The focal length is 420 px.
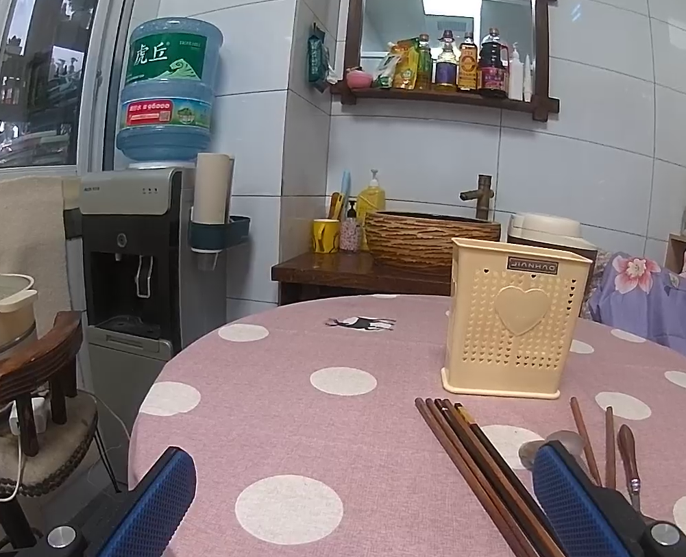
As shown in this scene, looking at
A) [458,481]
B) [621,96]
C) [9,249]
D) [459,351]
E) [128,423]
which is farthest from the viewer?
[621,96]

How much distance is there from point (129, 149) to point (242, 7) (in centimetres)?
54.2

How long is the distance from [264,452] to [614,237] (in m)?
1.454

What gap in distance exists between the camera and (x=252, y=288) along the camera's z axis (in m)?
1.200

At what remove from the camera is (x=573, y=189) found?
1295mm

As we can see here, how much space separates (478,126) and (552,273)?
1.126 m

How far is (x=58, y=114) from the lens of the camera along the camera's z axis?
0.927 meters

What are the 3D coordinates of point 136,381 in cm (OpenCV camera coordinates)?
(-55.4, 25.9, 100.2)

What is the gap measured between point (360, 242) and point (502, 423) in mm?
1044

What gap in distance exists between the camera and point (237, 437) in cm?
32.6

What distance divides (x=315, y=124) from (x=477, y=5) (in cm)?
76.3

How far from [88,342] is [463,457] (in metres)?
1.096

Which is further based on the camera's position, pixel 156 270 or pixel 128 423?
pixel 128 423

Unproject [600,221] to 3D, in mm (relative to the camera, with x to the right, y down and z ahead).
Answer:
(908, -227, 1289)

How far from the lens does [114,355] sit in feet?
3.307

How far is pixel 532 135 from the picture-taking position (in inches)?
51.16

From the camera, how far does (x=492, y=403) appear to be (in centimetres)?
39.8

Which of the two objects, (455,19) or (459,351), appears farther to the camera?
(455,19)

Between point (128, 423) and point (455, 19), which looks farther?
point (455, 19)

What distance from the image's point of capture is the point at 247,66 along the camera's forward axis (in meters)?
1.081

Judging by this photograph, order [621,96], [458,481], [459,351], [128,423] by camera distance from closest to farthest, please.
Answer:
[458,481], [459,351], [128,423], [621,96]

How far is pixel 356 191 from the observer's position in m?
1.485

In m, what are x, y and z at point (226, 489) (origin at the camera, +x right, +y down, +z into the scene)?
(-0.083, 0.144, 0.258)
